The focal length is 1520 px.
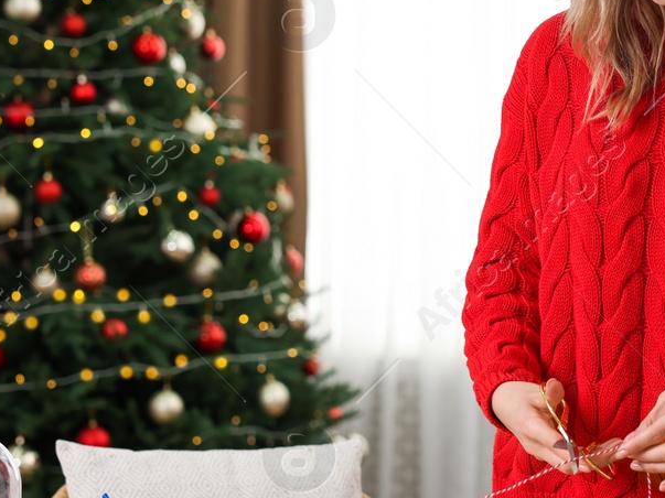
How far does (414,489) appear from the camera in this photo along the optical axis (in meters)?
4.77

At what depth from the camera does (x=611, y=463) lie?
1490mm

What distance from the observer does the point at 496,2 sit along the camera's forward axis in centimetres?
462

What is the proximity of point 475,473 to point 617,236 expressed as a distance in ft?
10.6

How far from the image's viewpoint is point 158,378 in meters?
3.55

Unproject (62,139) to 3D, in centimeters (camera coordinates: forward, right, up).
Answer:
(345, -59, 24)

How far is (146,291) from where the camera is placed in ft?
11.7

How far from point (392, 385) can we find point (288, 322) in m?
1.08

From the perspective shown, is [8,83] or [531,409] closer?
[531,409]

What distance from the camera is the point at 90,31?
3583mm

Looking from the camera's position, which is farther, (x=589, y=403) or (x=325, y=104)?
(x=325, y=104)

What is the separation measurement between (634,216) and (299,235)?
310cm

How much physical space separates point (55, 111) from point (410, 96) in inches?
57.4

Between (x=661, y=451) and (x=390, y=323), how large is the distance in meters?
3.36

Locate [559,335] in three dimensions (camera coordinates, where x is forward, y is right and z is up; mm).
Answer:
(1631, 245, -94)

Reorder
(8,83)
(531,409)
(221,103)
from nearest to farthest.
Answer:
(531,409) < (8,83) < (221,103)

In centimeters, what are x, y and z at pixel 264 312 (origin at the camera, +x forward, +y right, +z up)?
(367, -16, -15)

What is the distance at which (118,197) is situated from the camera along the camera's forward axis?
11.6 ft

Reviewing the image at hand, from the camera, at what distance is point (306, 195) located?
15.3ft

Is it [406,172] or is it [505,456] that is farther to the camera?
[406,172]

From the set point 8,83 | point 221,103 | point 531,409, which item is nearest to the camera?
point 531,409

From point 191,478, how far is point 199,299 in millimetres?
1245

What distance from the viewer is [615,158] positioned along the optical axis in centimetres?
158
